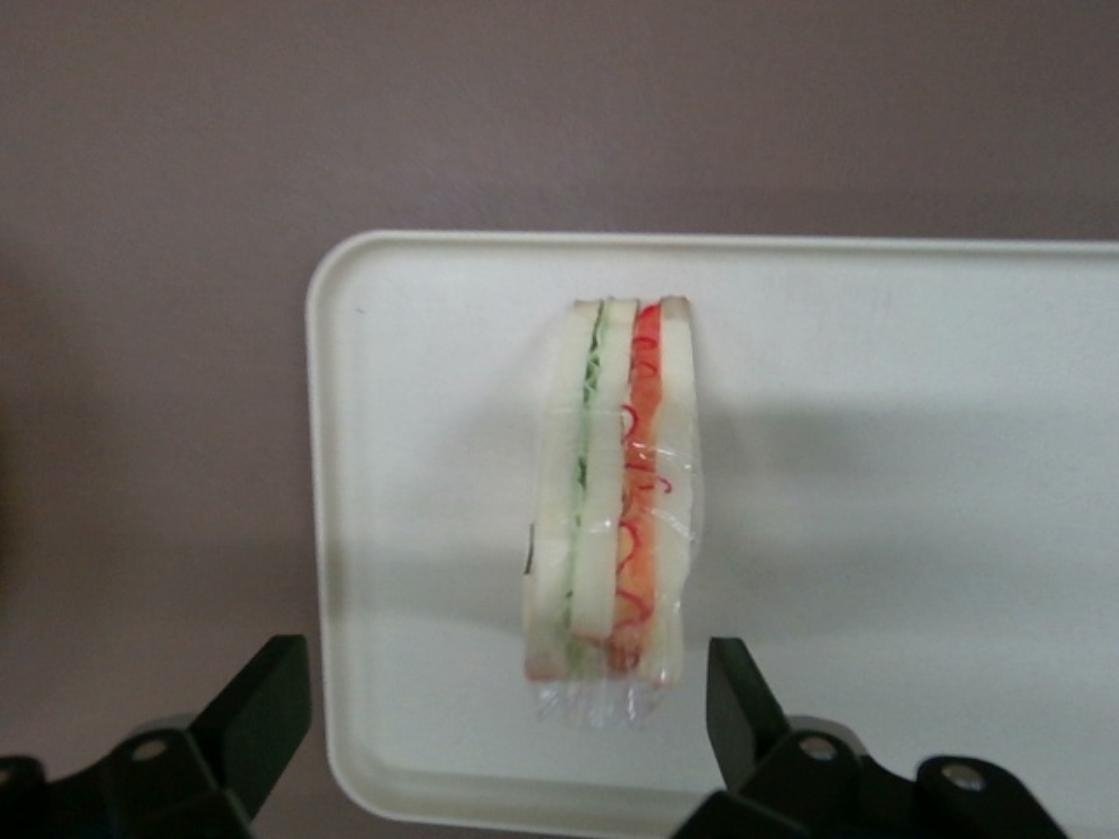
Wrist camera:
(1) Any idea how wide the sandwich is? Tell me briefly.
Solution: Roughly 51 mm.
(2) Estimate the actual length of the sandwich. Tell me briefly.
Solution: 153 mm or so.
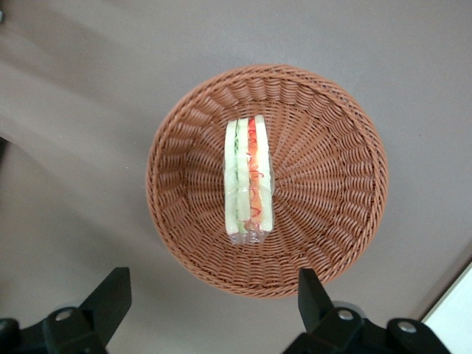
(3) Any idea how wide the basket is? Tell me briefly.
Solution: Roughly 290 mm.
